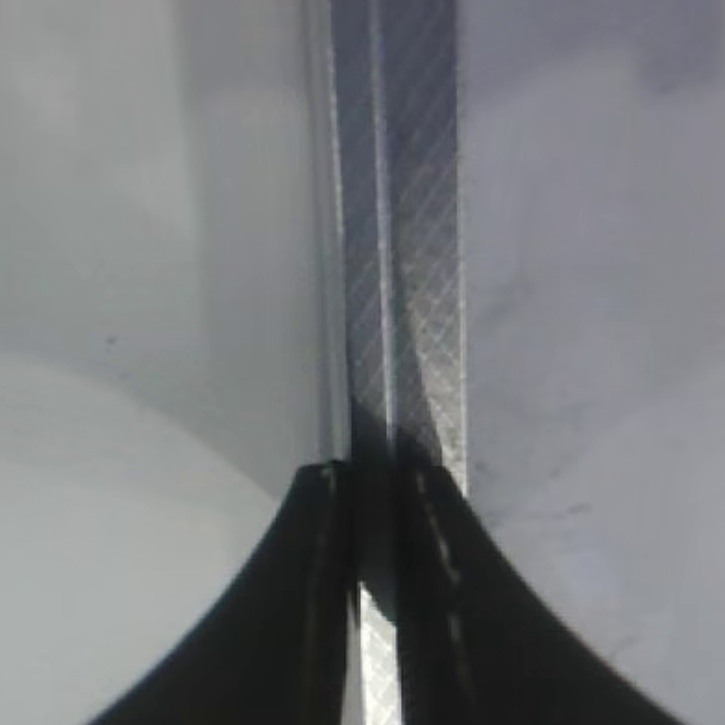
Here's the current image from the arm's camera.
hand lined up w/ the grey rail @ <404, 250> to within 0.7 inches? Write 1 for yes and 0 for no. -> 0
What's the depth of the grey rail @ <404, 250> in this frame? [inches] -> The grey rail @ <404, 250> sits about 4.2 inches away.
